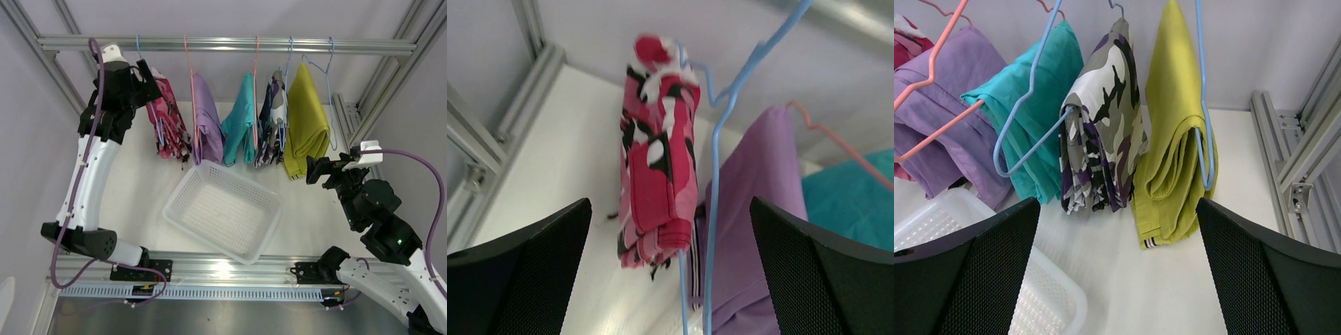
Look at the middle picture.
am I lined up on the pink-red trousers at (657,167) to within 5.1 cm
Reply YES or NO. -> NO
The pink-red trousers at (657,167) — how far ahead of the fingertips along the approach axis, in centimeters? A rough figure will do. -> ~10 cm
